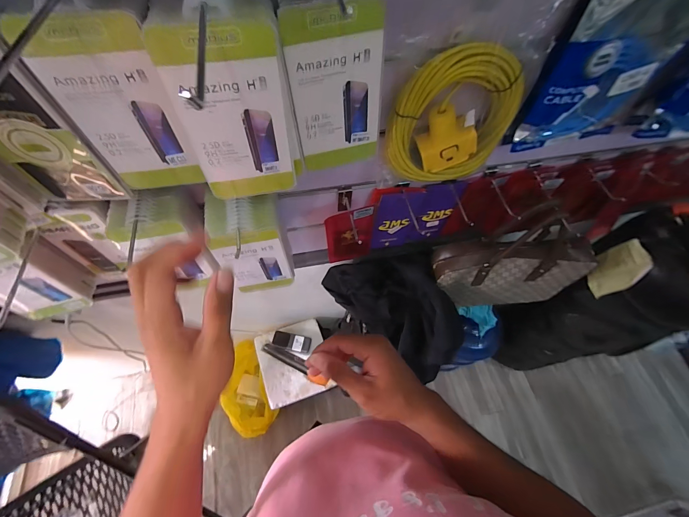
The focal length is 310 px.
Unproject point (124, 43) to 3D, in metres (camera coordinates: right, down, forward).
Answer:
(-0.165, -0.161, 0.230)

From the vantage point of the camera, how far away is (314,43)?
0.842ft

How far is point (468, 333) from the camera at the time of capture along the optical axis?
107.7 centimetres

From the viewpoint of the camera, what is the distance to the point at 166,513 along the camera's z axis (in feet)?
0.85

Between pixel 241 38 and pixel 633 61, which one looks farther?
pixel 633 61

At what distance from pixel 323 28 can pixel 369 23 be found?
3.9 cm

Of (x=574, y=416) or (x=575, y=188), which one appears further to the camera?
(x=574, y=416)

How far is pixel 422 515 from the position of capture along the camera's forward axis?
213 millimetres

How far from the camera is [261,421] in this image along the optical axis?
1078 mm

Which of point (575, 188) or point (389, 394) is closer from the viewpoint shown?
point (389, 394)

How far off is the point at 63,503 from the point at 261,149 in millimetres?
1124

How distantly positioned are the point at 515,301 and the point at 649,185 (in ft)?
1.23

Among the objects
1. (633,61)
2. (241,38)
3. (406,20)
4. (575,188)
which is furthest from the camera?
(575,188)

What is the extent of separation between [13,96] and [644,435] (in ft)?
6.65

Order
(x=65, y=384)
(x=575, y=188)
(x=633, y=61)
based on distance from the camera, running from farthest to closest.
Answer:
1. (x=65, y=384)
2. (x=575, y=188)
3. (x=633, y=61)

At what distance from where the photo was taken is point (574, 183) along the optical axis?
590 millimetres

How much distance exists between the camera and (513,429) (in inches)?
51.46

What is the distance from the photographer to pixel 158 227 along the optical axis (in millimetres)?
379

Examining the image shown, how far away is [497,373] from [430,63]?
4.624 ft

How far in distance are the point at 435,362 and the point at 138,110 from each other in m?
0.78

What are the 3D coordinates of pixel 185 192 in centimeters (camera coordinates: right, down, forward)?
(-21.9, -9.1, 42.4)

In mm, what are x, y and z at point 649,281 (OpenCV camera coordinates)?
(688, 52, 695)

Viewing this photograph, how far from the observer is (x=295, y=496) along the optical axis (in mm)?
275
